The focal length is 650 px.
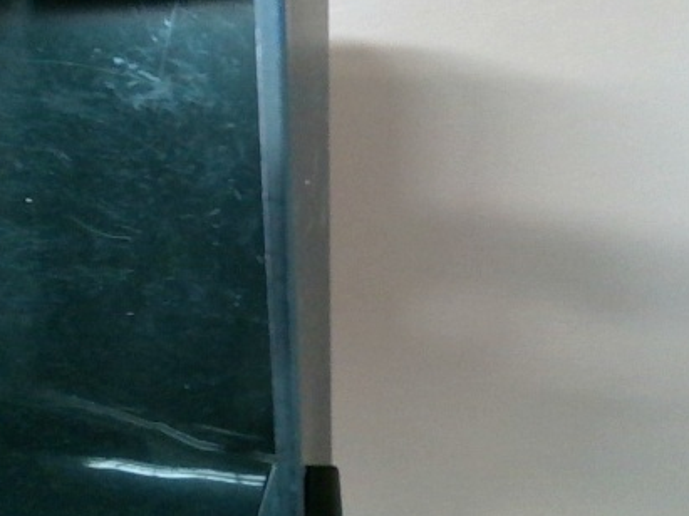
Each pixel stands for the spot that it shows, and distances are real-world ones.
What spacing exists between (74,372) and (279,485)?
0.124m

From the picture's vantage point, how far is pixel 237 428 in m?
0.215

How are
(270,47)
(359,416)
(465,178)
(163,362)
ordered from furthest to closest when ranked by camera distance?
(359,416) > (465,178) > (163,362) > (270,47)

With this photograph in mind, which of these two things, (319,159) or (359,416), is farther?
(359,416)

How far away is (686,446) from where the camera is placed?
0.980 feet

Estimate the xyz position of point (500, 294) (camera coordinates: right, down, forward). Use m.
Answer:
(0.070, 0.016, 0.291)

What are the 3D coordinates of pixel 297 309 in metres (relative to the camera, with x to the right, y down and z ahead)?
(-0.008, 0.009, 0.108)

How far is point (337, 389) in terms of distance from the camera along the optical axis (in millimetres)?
309

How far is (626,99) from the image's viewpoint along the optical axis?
268 mm

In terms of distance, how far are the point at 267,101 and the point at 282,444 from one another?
0.192 feet

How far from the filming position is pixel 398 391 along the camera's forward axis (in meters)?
0.307

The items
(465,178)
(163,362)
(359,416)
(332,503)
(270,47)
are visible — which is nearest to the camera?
(270,47)

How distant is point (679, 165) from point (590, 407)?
0.380 feet

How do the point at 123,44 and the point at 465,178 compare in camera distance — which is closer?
the point at 123,44

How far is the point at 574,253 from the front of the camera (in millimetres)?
284

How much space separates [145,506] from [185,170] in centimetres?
11.7

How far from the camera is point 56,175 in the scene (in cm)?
19.9

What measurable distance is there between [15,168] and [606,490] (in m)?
0.287

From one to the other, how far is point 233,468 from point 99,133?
0.116 meters

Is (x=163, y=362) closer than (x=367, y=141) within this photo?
Yes

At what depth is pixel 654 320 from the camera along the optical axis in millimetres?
287

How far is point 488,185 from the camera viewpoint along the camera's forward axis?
0.923 feet

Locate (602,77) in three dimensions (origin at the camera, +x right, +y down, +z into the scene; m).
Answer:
(0.107, -0.074, 0.267)
